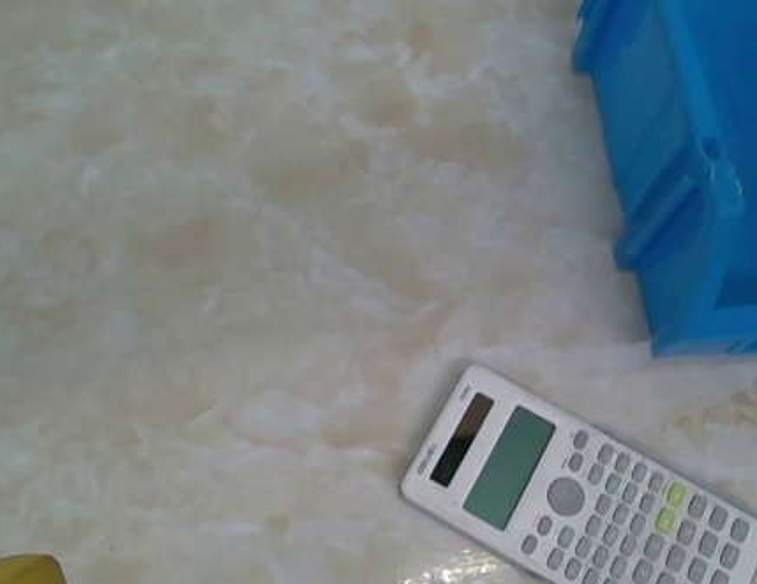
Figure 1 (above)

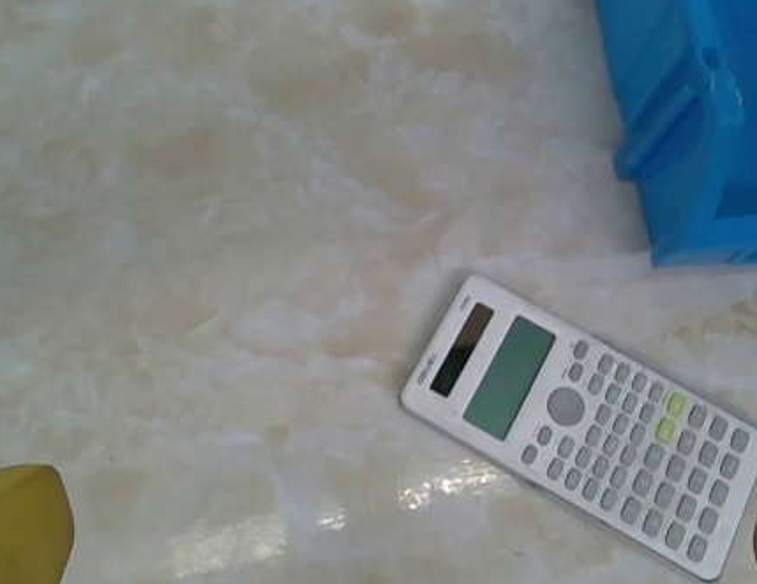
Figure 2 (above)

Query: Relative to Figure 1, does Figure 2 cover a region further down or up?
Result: down
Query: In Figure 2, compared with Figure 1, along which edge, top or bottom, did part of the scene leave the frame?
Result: top
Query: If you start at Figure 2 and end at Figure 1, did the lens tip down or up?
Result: up
